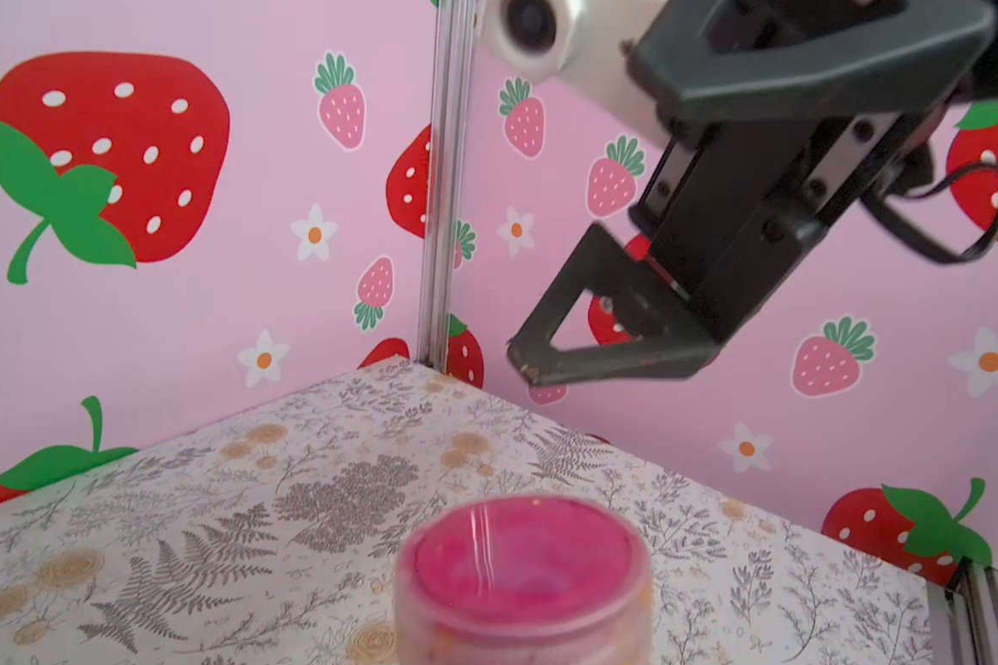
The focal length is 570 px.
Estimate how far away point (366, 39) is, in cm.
67.1
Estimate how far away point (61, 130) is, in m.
0.460
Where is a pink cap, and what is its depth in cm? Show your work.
Location: (487, 641)
Opposite edges: (395, 615), (650, 615)
Apparent size = 650 - 395 = 255 px
True size ≈ 3.1 cm
Depth = focal length * true size / apparent size = 570 * 3.1 / 255 = 6.9 cm
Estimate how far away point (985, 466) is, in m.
0.585
